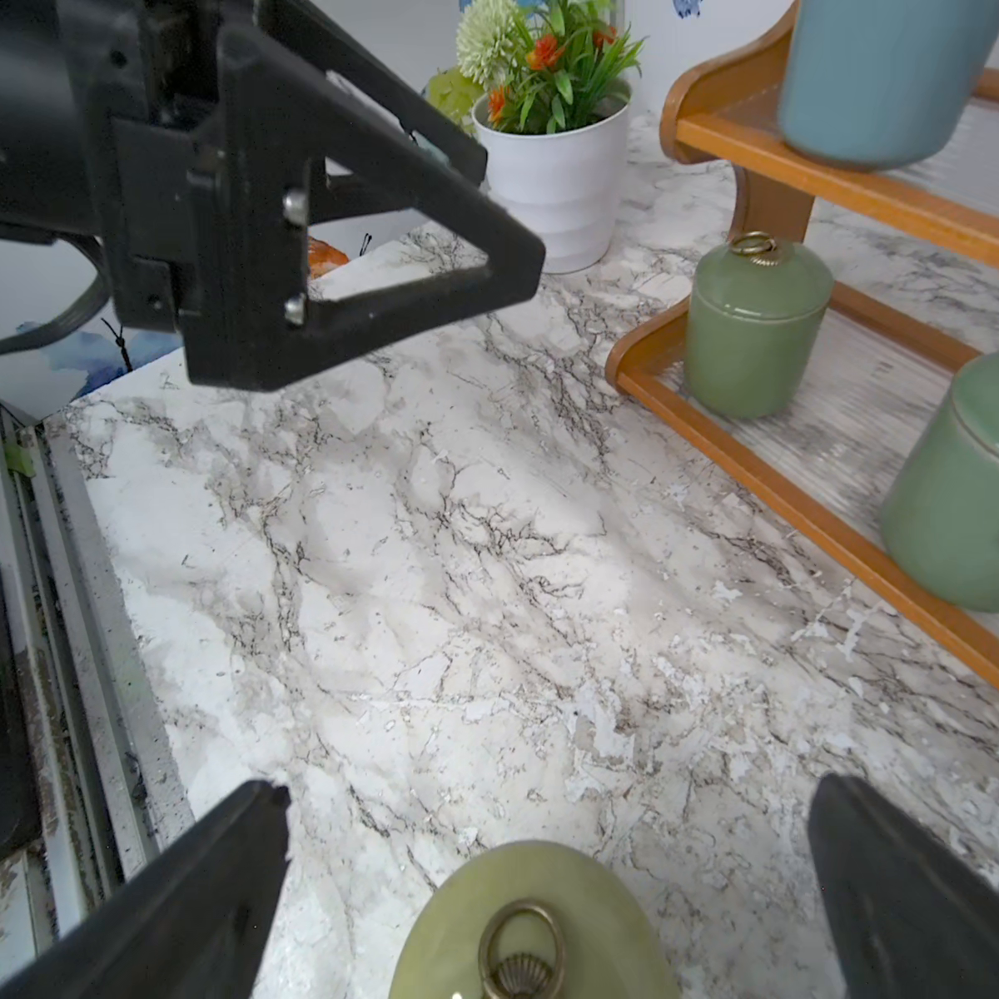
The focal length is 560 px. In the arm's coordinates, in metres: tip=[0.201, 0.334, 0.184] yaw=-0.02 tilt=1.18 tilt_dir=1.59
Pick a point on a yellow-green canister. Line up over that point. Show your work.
Yellow-green canister: pixel (534, 924)
Spot straight below the gripper: (564, 894)
Offset right in the picture ≈ -0.008 m
Offset up in the picture ≈ -0.007 m
Picture right, in the arm's axes = (cos(yaw), sin(yaw)) = (cos(-0.02), sin(-0.02)) = (1.000, -0.020)
Picture up, in the arm's axes = (-sin(yaw), cos(yaw)) = (0.020, 1.000)
Move = offset right · picture right + offset up · picture up = -0.008 · (1.000, -0.020) + (-0.007) · (0.020, 1.000) = (-0.008, -0.007) m
New position = tip + move = (0.201, 0.334) + (-0.008, -0.007) = (0.193, 0.327) m
Distance to move = √((-0.008)² + (-0.007)²) = 0.011 m
Lined up already (within 0.02 m)? 0.011 < 0.02, so yes
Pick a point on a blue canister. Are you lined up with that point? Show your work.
Blue canister: pixel (889, 60)
Spot straight below the gripper: (564, 894)
Offset right in the picture ≈ 0.135 m
Offset up in the picture ≈ 0.230 m
Picture right, in the arm's axes = (cos(yaw), sin(yaw)) = (cos(-0.02), sin(-0.02)) = (1.000, -0.020)
Picture up, in the arm's axes = (-sin(yaw), cos(yaw)) = (0.020, 1.000)
Move = offset right · picture right + offset up · picture up = 0.135 · (1.000, -0.020) + 0.230 · (0.020, 1.000) = (0.140, 0.227) m
New position = tip + move = (0.201, 0.334) + (0.140, 0.227) = (0.341, 0.561) m
Distance to move = √(0.140² + 0.227²) = 0.267 m
Lined up (within 0.02 m)? 0.267 ≥ 0.02, so no
